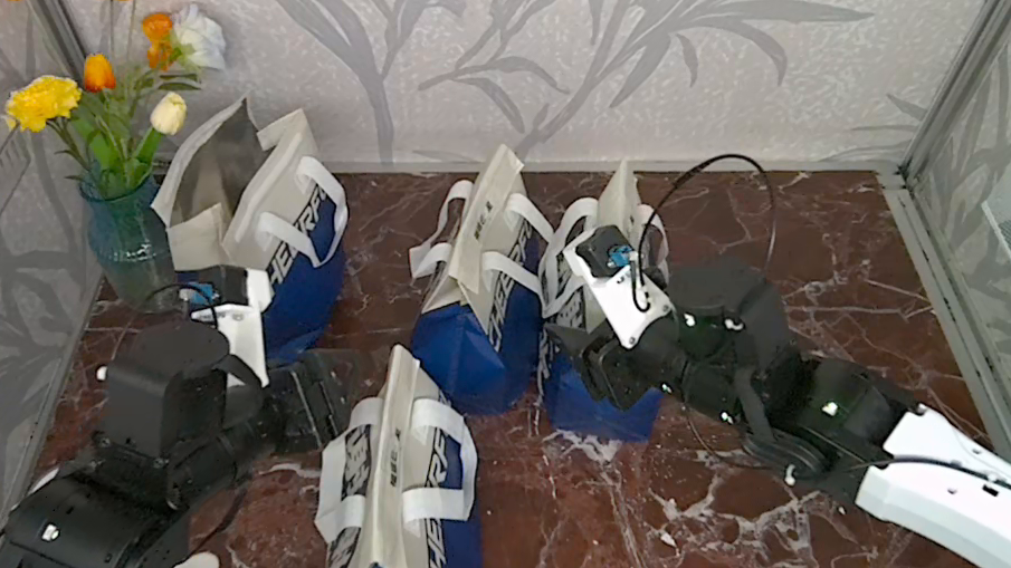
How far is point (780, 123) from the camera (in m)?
1.226
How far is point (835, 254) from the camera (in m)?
1.137
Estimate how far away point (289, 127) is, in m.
0.907
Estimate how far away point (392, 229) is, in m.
1.162
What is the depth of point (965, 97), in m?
1.132
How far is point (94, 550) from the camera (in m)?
0.443
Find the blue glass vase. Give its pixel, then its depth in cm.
(129, 237), 98.9 cm
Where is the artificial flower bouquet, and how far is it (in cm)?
(111, 122), 93.2 cm
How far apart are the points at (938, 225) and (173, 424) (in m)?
1.130
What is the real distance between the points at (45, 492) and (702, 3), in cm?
92.1
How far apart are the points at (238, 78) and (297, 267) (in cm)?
37.3
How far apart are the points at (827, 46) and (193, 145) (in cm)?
82.8
